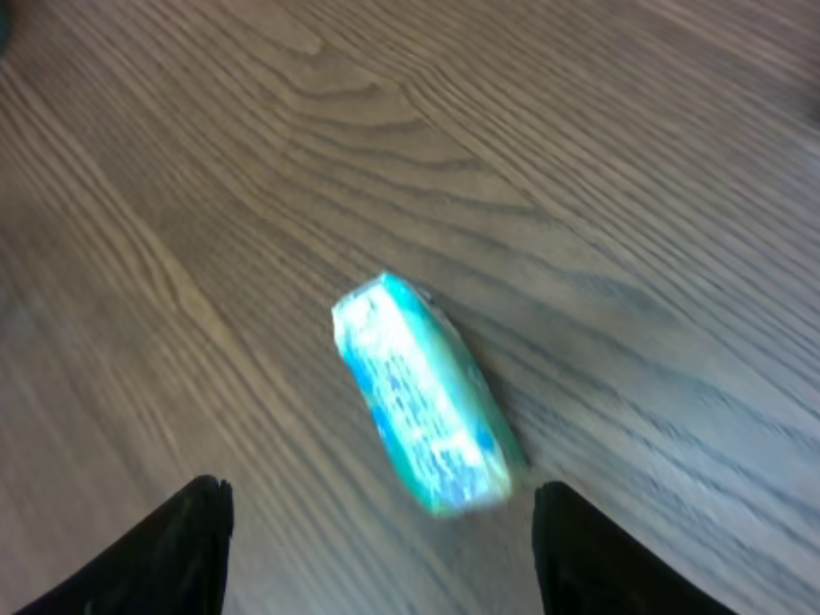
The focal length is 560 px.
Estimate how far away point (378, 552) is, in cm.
20.1
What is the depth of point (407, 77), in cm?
24.0
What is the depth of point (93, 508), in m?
0.241
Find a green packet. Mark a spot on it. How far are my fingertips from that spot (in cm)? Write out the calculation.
Where the fingertips would meet: pixel (391, 509), depth ≈ 9.5 cm
Green packet: pixel (450, 441), depth ≈ 15.2 cm
Ahead = object depth - fingertip depth = 15.2 - 9.5 = 5.7 cm
Right of the fingertips ≈ 1.6 cm
Down from the fingertips ≈ 0.2 cm
Total distance = √(ahead² + right² + down²) = √(5.7² + 1.6² + 0.2²) = 5.9 cm
